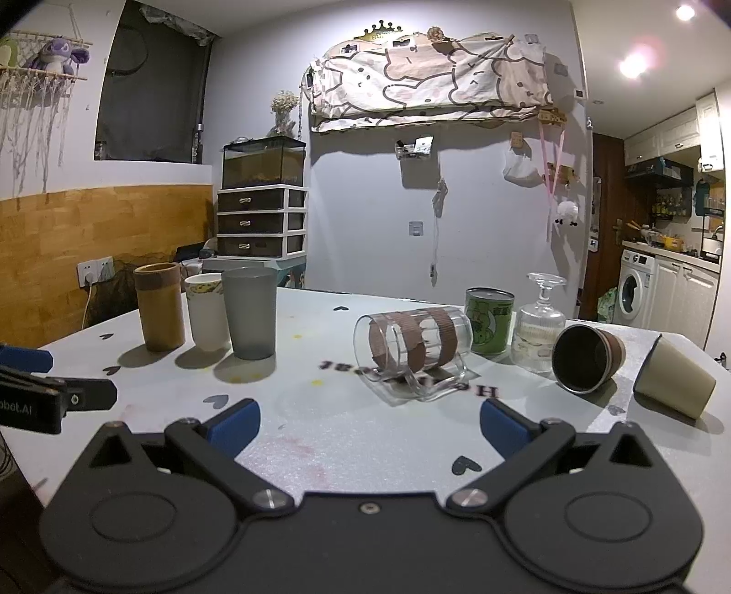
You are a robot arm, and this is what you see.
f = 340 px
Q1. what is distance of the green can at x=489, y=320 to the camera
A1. 17.4 inches

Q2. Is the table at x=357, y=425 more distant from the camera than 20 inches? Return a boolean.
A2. False

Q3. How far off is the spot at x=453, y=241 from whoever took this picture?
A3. 47.8 inches

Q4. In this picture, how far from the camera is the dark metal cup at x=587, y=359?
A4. 14.2 inches

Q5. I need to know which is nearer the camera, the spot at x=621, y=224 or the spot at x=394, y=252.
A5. The spot at x=394, y=252

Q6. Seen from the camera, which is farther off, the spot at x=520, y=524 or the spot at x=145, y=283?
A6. The spot at x=145, y=283

